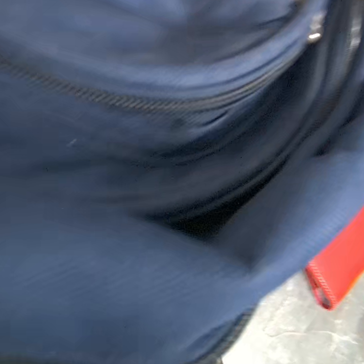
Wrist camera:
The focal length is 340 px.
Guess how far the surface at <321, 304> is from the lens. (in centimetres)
30.4 centimeters
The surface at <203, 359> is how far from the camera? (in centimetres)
8.7 centimeters
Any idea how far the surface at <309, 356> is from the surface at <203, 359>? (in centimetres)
25.6 centimeters
